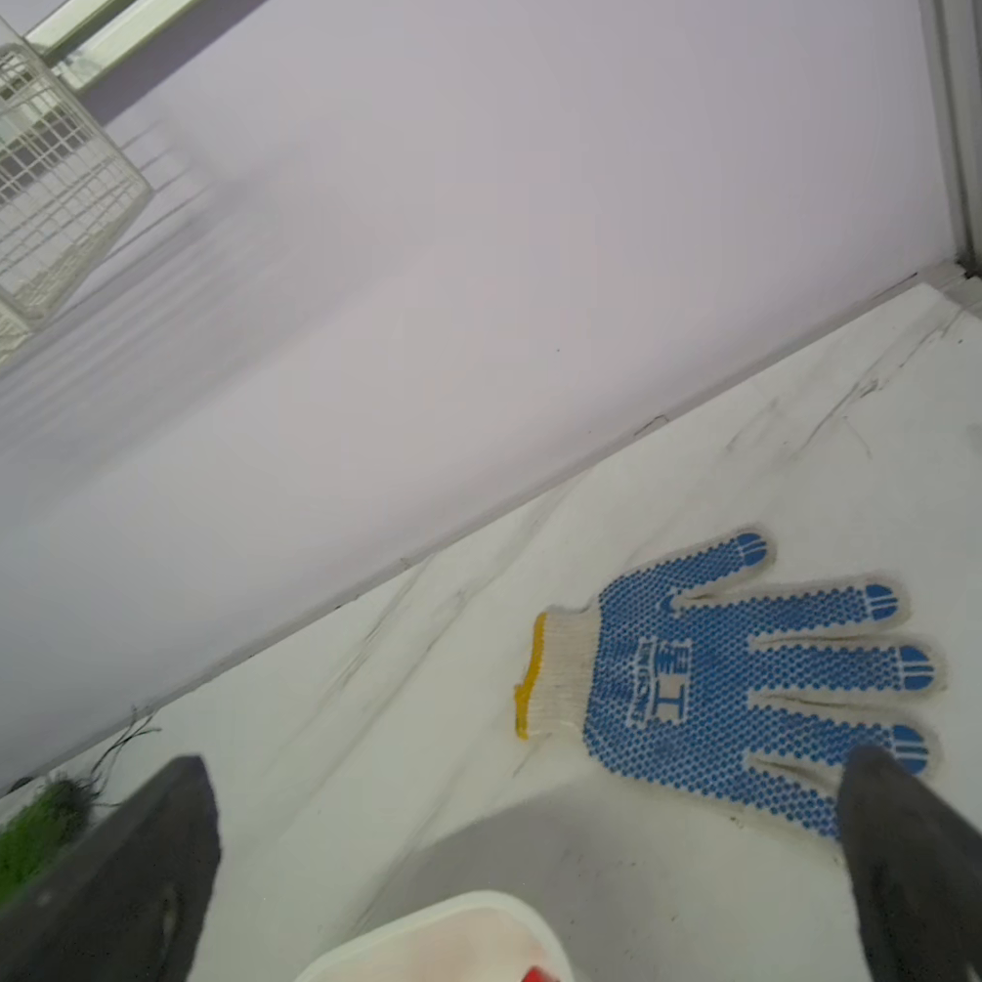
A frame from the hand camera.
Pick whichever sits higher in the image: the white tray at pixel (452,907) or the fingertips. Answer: the fingertips
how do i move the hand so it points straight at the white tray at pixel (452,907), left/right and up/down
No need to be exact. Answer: 3 centimeters to the left; 21 centimeters down
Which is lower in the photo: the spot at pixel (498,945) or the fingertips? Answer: the spot at pixel (498,945)
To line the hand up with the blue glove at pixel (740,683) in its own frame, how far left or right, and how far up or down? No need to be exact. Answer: 12 centimeters to the right; 19 centimeters down
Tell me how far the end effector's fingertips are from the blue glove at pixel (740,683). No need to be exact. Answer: 29 centimeters
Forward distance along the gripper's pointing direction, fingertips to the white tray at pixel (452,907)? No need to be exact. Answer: 10 centimeters
